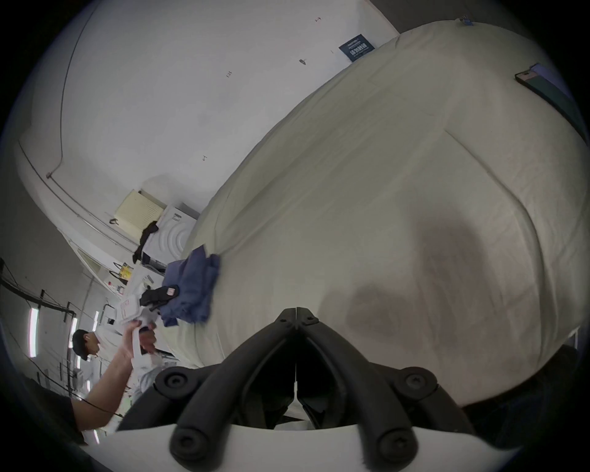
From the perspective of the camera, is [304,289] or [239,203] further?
[239,203]

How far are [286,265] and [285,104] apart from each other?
3.551 ft

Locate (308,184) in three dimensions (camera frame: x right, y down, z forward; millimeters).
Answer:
(19, -73, 237)

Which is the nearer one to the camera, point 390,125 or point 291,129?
point 390,125

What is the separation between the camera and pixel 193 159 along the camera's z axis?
1160 mm

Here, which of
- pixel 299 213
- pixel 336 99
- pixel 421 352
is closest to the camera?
pixel 421 352

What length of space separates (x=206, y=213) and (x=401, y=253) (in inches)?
48.57

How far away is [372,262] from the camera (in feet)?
0.396

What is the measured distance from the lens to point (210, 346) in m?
0.232

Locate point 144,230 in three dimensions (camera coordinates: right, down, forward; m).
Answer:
(-1.333, -0.047, 1.168)

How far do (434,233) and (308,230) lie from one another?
0.411ft

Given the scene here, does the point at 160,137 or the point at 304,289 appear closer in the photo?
the point at 304,289

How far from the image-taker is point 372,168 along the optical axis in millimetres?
162

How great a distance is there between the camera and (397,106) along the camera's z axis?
0.549 ft

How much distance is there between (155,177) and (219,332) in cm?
174.7

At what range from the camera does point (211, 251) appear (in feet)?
1.536

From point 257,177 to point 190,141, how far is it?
104.9 cm

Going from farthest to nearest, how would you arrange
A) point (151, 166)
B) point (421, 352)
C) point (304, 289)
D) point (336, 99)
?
point (151, 166)
point (336, 99)
point (304, 289)
point (421, 352)

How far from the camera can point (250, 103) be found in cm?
86.3

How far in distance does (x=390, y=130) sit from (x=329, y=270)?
0.177 meters

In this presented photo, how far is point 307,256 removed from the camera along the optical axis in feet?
0.572

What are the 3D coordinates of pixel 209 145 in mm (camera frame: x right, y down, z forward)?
(-632, -674, 1080)

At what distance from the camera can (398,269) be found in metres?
0.104
